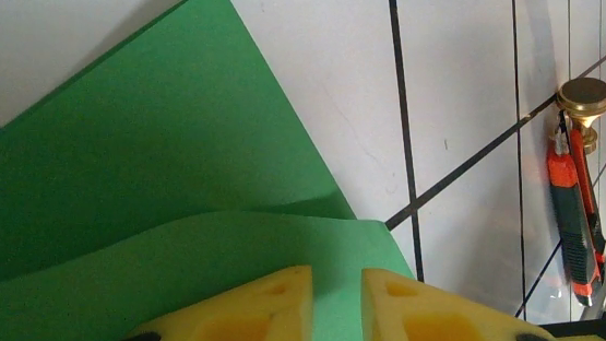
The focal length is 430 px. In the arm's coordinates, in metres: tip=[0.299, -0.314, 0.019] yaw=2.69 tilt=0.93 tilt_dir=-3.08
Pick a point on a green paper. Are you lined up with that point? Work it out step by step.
Green paper: pixel (51, 319)
Going straight down, the gripper lands at: (315, 282)
Gap right in the image ~ -0.052 m
Gap up in the image ~ 0.011 m (as if seen from straight overhead; perspective puts the point's pixel below the landing spot)
Image right, in the arm's axes = (cos(yaw), sin(yaw)) = (cos(2.69), sin(2.69)) = (-0.900, 0.436)
Image up, in the arm's axes = (-sin(yaw), cos(yaw)) = (-0.436, -0.900)
Move = gap right * image right + gap up * image up = -0.052 * (-0.900, 0.436) + 0.011 * (-0.436, -0.900) = (0.042, -0.033) m
Goal = tip + move = (0.299, -0.314) + (0.042, -0.033) = (0.341, -0.347) m
Distance to move = sqrt(0.042**2 + (-0.033)**2) = 0.053 m
Lined up (within 0.02 m)? 0.053 >= 0.02, so no
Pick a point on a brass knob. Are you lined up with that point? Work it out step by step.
Brass knob: pixel (585, 98)
Going straight down, the gripper lands at: (315, 282)
Gap right in the image ~ 0.207 m
Gap up in the image ~ 0.045 m
Image right, in the arm's axes = (cos(yaw), sin(yaw)) = (cos(2.69), sin(2.69)) = (-0.900, 0.436)
Image up, in the arm's axes = (-sin(yaw), cos(yaw)) = (-0.436, -0.900)
Move = gap right * image right + gap up * image up = 0.207 * (-0.900, 0.436) + 0.045 * (-0.436, -0.900) = (-0.206, 0.050) m
Goal = tip + move = (0.299, -0.314) + (-0.206, 0.050) = (0.093, -0.264) m
Distance to move = sqrt((-0.206)**2 + 0.050**2) = 0.212 m
Lined up (within 0.02 m)? 0.212 >= 0.02, so no
